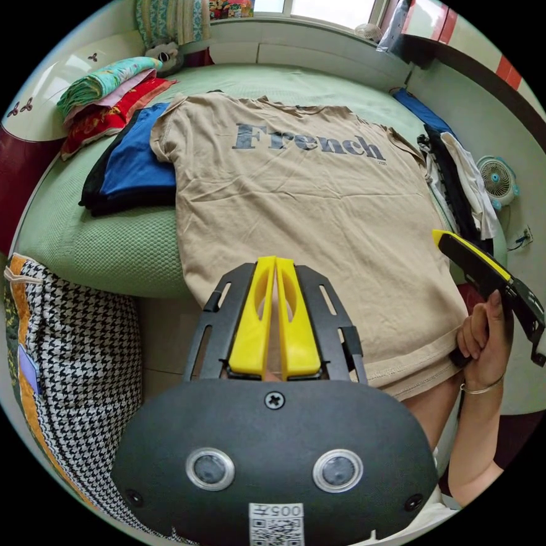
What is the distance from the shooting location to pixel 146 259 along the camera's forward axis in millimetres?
200

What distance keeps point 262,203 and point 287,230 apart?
0.050 m

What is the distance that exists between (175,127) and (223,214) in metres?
0.195

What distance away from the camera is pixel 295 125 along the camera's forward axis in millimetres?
283

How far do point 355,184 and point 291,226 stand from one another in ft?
0.465

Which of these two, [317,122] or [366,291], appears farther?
[317,122]

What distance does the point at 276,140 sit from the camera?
0.258m

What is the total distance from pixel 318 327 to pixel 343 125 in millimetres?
466

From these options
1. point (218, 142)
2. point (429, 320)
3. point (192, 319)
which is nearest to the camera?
point (429, 320)

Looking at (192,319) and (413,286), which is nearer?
(413,286)

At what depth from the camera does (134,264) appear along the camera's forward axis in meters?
0.199

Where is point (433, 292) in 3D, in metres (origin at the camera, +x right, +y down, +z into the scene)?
(0.250, 0.032, 0.201)

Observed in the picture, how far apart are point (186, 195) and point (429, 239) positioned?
1.290 ft

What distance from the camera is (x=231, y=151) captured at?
0.774 feet

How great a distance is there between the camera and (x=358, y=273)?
206 mm

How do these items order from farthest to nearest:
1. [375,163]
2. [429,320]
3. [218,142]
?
[375,163] > [218,142] > [429,320]

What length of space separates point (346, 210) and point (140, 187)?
0.300 meters

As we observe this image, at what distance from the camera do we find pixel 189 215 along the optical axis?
0.201m

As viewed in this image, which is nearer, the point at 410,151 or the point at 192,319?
the point at 410,151

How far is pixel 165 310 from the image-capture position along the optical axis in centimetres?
50.0

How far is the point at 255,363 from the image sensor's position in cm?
6.4

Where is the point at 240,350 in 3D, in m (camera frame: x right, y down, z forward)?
(-0.014, 0.032, 0.068)

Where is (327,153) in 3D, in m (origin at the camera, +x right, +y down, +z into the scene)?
(0.099, -0.217, 0.263)
